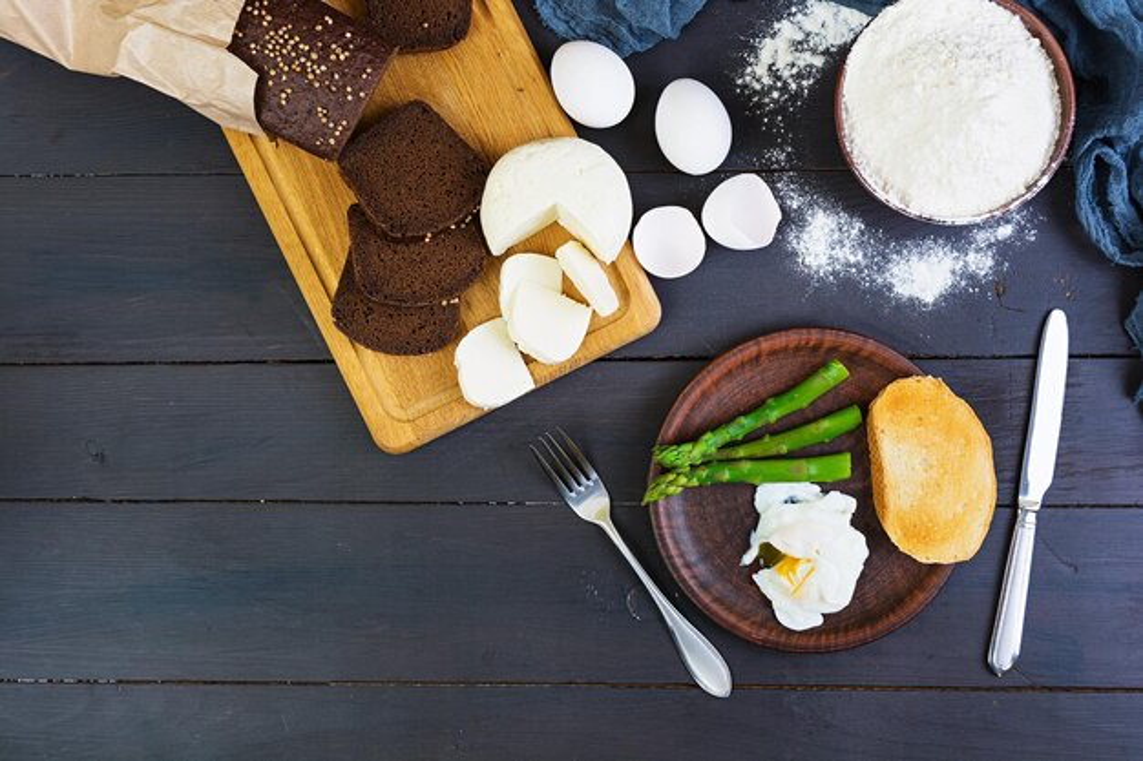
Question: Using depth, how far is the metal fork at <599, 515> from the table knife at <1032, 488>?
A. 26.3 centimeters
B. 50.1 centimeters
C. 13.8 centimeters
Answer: A

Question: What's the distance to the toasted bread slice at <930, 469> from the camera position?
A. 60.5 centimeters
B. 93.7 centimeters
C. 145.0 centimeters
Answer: B

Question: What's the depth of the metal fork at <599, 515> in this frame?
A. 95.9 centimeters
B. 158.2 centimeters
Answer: A

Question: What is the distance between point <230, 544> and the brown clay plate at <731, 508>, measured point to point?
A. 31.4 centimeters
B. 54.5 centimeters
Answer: A

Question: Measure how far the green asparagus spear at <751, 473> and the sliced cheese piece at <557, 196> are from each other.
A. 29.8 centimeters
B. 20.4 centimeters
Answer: B

